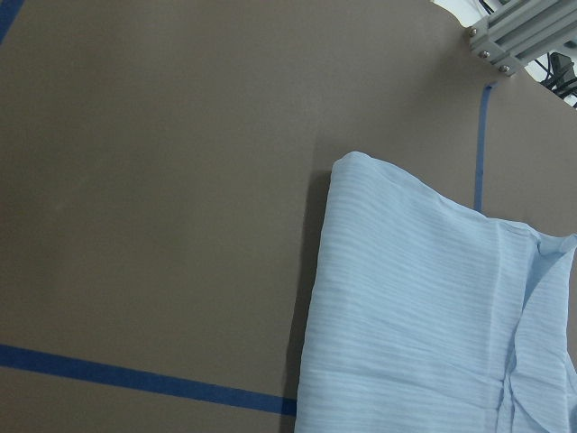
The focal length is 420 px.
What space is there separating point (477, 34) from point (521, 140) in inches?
4.81

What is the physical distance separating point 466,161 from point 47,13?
36.0cm

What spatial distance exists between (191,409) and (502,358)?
27.8 cm

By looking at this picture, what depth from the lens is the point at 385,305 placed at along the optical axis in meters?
0.323

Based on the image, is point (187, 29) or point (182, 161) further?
point (187, 29)

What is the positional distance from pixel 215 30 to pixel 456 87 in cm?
25.1

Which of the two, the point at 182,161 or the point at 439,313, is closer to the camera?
the point at 182,161

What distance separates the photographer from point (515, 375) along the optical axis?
373 millimetres

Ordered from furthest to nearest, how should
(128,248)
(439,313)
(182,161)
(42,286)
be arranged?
(439,313), (182,161), (128,248), (42,286)

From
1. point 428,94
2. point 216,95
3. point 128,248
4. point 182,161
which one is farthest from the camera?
point 428,94

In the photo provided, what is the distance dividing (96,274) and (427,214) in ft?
0.849

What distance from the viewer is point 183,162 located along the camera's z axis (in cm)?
27.3

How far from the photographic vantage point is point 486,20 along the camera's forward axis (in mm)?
432

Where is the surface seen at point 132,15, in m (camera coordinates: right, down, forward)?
(-0.104, -0.135, 0.278)

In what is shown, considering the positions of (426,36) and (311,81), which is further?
(426,36)

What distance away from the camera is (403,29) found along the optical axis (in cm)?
40.3

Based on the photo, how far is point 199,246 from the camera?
266 mm

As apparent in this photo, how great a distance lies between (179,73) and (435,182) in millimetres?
238

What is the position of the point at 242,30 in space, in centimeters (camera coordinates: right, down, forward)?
(-3.5, -14.2, 31.6)

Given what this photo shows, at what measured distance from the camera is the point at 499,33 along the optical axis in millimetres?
418

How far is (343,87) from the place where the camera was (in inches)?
13.89

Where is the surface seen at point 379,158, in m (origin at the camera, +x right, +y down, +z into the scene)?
(0.077, -0.052, 0.356)

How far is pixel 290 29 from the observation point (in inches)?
13.33
